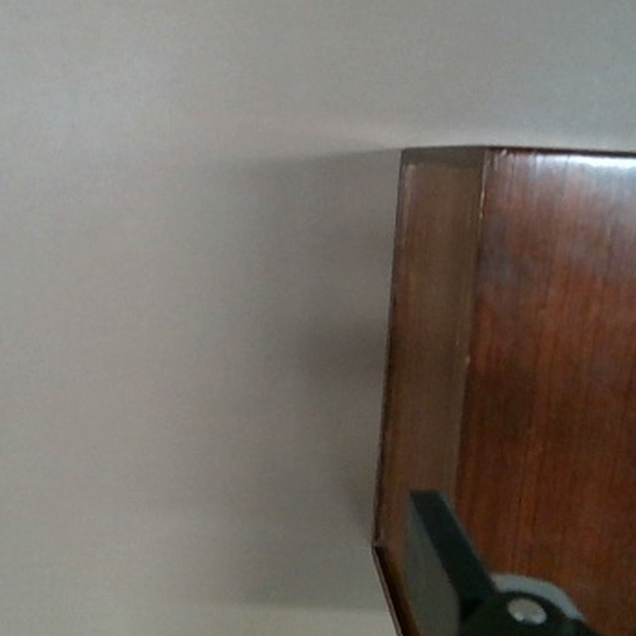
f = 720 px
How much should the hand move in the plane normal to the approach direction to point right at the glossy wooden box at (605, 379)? right by 207 mm; down by 23 mm
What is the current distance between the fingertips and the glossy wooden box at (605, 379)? 301 mm
